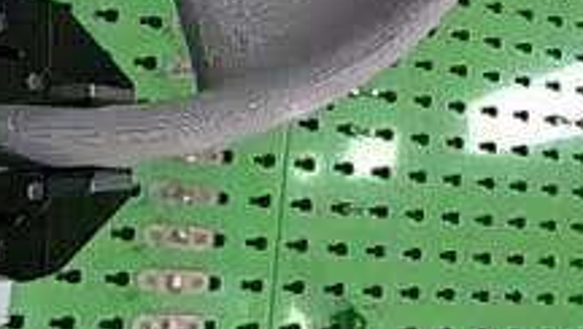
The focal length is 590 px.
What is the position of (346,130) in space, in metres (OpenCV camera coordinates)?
(0.071, -0.043, 0.734)

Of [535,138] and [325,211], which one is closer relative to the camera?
[325,211]

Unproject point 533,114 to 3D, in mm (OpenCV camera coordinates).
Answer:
(331, -68, 763)

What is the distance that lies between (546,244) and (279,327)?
36.8cm

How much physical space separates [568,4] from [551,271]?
1.244ft

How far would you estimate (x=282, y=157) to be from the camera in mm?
703

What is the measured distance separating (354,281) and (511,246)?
217 millimetres

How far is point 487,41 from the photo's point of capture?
0.77m

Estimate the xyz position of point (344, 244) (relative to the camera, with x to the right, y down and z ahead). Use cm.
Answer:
(6.6, 9.6, 71.2)

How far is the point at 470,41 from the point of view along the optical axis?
75.5cm

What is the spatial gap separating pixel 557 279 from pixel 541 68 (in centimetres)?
28.9

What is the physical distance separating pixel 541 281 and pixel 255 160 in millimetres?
409

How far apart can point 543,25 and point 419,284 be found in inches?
15.75

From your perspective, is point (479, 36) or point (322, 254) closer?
point (322, 254)

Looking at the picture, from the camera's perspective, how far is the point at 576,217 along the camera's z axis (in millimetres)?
762

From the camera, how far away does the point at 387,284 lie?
2.336 ft

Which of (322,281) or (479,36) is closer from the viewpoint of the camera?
(322,281)

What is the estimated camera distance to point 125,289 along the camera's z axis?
66.3cm

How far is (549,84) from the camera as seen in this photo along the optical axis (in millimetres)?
772

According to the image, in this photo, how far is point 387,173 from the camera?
73.8 cm

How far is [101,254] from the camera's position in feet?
2.18
